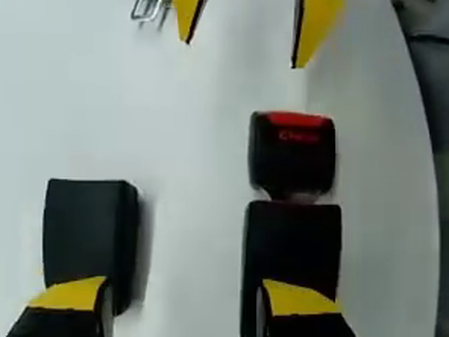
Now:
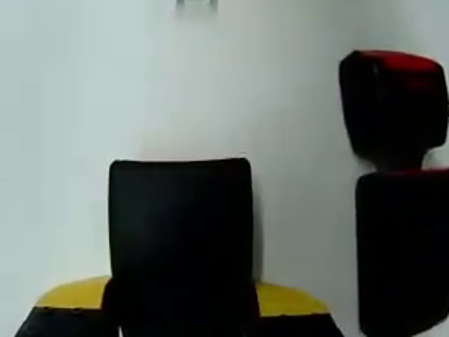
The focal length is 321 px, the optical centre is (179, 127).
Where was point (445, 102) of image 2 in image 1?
[332, 150]
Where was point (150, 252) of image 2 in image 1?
[78, 223]
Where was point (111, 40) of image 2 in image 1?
[96, 94]
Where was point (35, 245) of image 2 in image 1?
[19, 219]
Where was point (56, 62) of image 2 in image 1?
[59, 104]
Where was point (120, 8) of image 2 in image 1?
[107, 73]
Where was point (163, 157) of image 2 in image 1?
[111, 175]
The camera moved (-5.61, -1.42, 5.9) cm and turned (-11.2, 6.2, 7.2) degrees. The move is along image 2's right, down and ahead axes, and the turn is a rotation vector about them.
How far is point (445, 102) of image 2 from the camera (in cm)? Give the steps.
Same point in image 1: (332, 150)
Lens distortion: too large to triangulate
Depth by eye: about 10.8 cm
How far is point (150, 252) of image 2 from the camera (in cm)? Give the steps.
Same point in image 1: (78, 223)
Lens distortion: too large to triangulate
Depth by eye: about 10.0 cm
